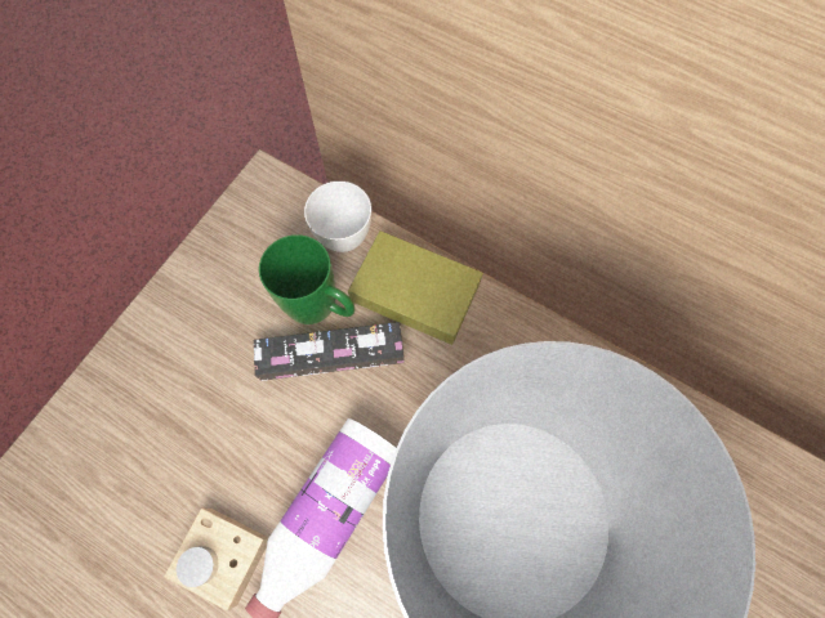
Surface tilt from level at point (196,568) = 0°
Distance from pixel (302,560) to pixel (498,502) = 0.198 meters
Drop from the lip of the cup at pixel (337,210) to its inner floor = 0.054 meters
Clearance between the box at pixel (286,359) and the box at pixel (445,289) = 0.007 meters
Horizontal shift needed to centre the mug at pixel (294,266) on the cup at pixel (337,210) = 0.092 meters
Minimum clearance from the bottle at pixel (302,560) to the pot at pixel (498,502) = 0.026 meters
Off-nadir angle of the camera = 20°
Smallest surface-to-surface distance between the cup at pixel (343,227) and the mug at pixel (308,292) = 0.021 meters
